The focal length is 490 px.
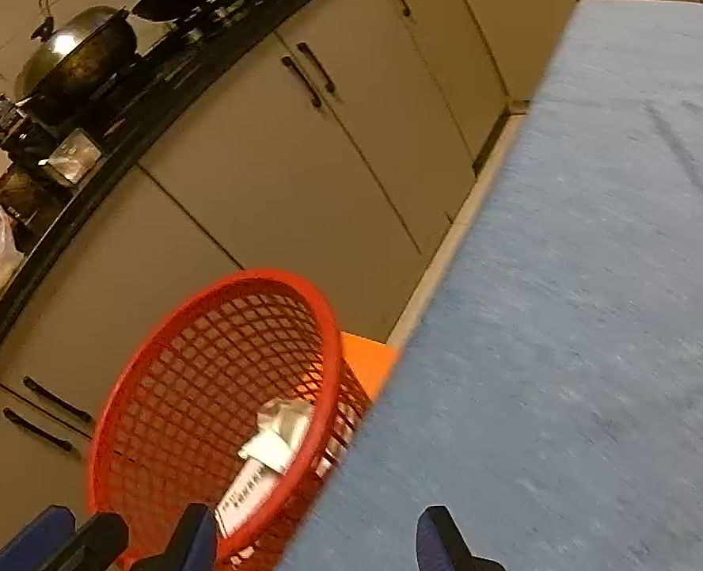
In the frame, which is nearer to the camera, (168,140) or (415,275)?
(168,140)

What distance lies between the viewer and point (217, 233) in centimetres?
82.4

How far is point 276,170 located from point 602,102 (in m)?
0.699

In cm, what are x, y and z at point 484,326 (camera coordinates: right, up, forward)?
(6.0, -1.7, 21.5)

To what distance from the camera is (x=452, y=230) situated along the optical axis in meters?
1.373

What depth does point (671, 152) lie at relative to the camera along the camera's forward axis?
0.229 metres

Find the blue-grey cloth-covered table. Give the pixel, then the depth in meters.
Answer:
(678, 334), 0.167 meters

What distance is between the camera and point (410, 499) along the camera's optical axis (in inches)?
6.97

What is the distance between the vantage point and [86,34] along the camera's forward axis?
2.524 feet

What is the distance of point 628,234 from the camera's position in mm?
210

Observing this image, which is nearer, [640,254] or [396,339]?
[640,254]

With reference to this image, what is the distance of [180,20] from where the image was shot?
1064 mm

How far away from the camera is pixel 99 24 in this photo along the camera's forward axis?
2.574 ft

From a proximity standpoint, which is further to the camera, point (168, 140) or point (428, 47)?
point (428, 47)

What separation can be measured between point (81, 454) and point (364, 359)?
20.56 inches

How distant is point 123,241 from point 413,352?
615mm

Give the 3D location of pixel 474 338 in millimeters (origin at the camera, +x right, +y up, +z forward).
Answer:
(55, -22, 213)

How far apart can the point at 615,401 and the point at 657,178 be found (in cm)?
13.6
